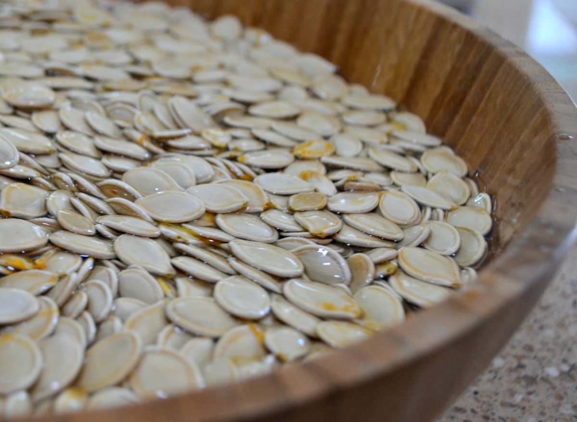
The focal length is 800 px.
[request] How wide is the white pumpkin seed located at (321, 300), so I know how far to open the claw (inches)?
[reply] 0.4 in
[request] I'd like the distance from the camera to the white pumpkin seed located at (321, 300). Give it in inches.
[reply] 7.3 in
[request] What is the longest dimension of the white pumpkin seed located at (321, 300) (inches)?
[reply] 0.7 in
